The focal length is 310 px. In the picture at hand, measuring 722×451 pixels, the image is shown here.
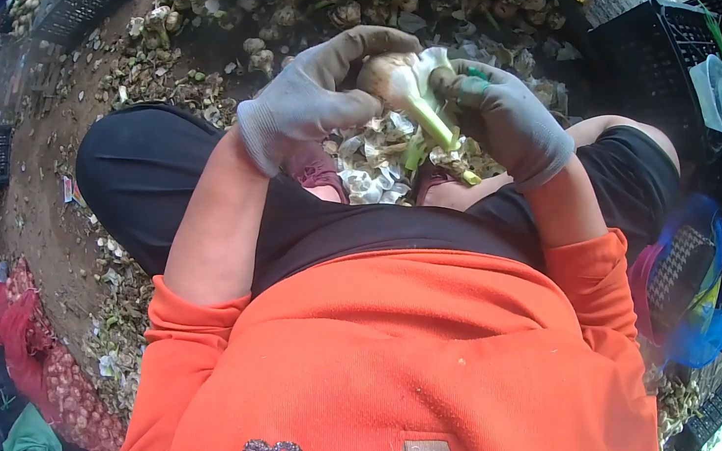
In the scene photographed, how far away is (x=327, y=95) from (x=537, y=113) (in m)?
0.161

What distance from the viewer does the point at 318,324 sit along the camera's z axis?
0.558 feet

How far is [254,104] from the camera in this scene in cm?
20.4

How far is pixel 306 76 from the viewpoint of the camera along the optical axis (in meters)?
0.199

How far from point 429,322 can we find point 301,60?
201mm

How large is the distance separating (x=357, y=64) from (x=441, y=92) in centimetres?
7.2

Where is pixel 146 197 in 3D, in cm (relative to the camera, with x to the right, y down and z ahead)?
(-19.6, -3.2, 22.8)

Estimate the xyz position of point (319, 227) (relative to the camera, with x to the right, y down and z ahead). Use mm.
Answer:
(-37, 2, 268)

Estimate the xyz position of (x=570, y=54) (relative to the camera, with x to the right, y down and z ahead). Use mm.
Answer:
(500, -439, 523)

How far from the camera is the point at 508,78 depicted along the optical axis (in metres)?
0.218

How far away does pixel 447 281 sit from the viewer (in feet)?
0.606

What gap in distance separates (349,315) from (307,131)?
12.8cm

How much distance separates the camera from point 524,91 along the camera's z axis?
0.208 metres

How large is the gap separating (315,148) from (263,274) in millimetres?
341

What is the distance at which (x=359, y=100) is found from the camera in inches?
8.04

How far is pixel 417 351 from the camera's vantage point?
0.136 meters

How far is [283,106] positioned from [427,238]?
0.479ft

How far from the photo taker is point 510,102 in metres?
0.201
